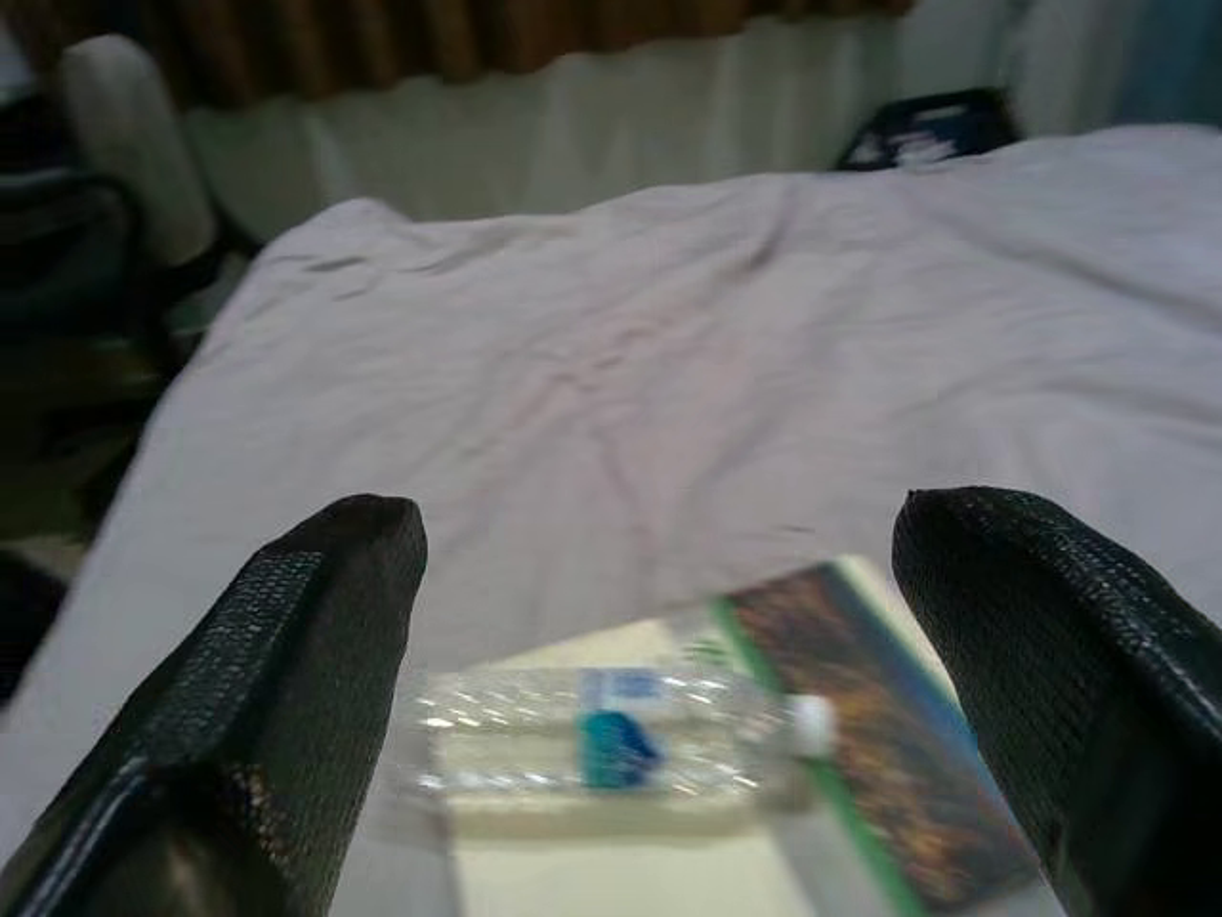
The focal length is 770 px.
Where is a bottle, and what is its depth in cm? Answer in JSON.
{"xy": [694, 730], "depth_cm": 38.5}
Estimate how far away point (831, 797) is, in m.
0.362
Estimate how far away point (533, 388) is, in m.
0.679
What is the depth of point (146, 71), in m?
1.040
